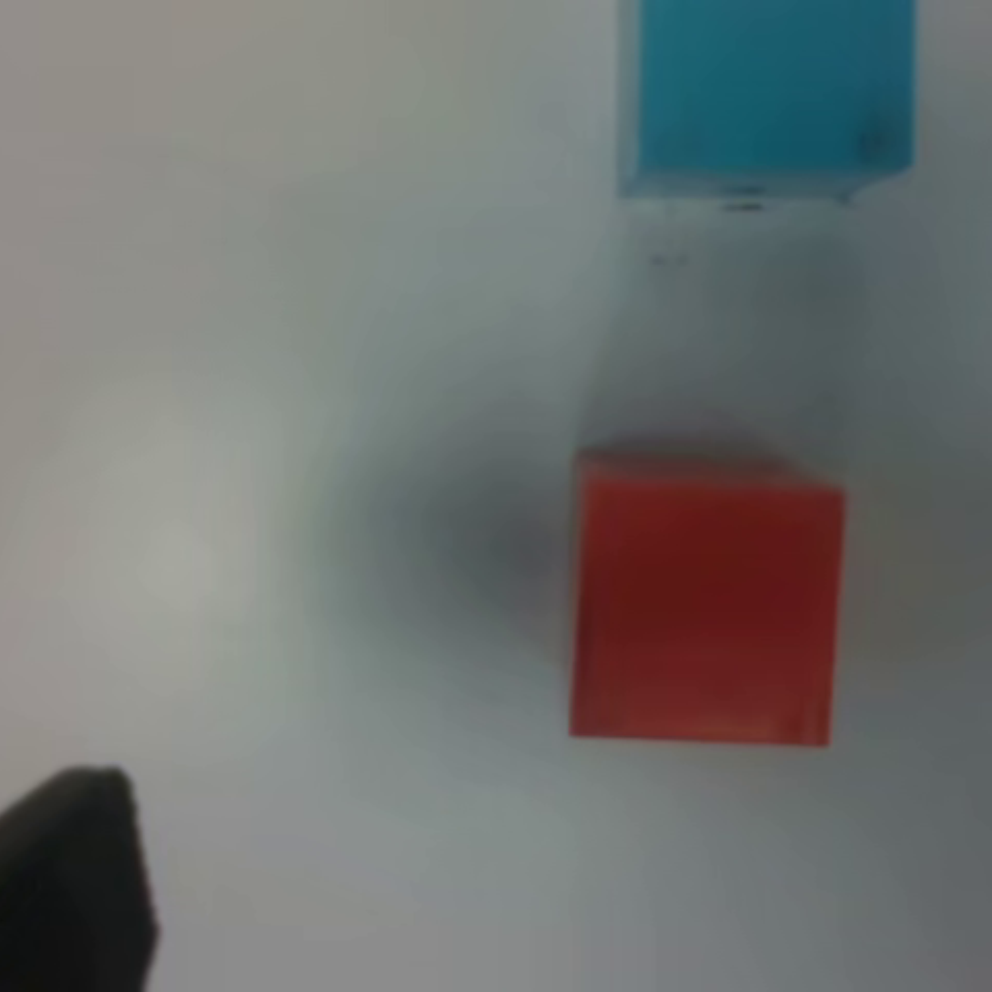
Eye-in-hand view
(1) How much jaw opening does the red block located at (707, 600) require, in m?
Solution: 0.038m.
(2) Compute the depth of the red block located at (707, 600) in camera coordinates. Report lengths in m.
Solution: 0.178m.
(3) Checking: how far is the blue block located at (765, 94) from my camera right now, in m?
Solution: 0.171m.
